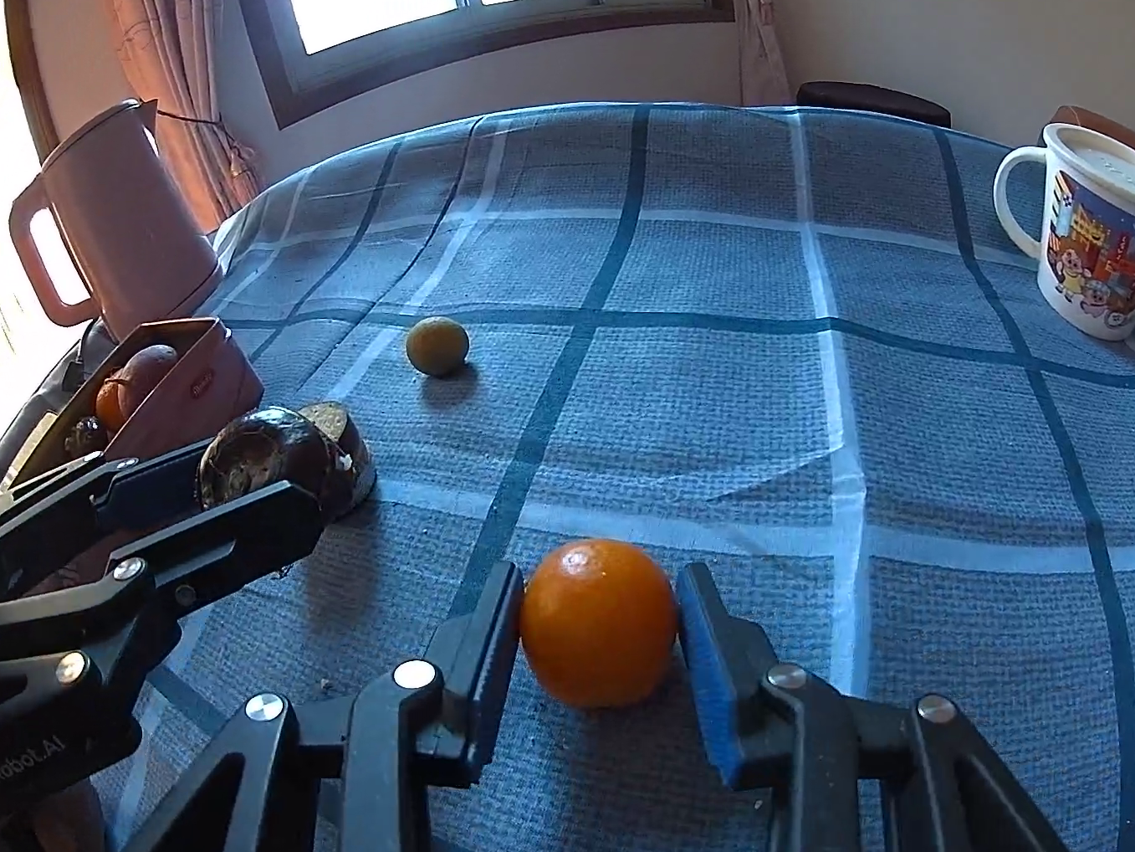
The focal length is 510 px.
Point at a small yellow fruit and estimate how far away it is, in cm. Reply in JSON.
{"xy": [438, 341], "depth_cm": 20.5}
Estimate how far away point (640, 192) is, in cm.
29.1
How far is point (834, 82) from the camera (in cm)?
152.8
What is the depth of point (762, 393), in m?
0.179
